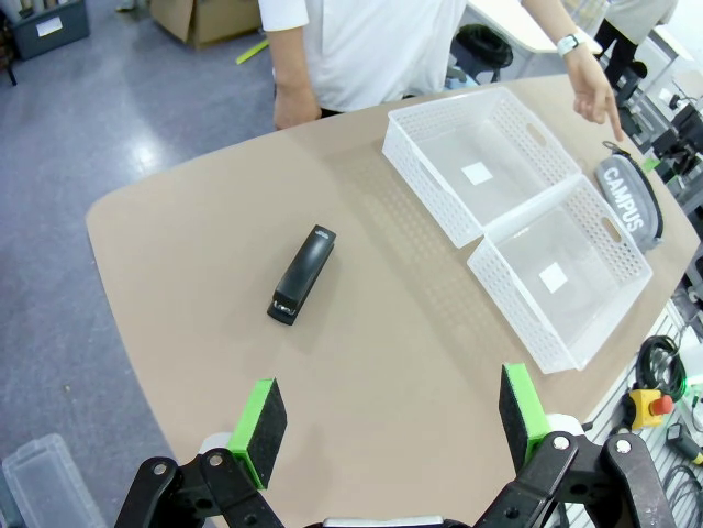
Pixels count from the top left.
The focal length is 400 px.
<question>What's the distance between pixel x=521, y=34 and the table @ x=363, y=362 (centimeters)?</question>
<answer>112.3 cm</answer>
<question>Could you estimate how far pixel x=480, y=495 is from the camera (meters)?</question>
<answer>0.403 m</answer>
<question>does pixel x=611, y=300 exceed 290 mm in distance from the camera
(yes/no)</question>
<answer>yes</answer>
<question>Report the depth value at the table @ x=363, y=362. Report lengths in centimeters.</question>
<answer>44.6 cm</answer>
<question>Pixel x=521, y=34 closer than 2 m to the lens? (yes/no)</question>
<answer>yes</answer>
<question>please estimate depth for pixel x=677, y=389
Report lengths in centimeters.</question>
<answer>66.6 cm</answer>
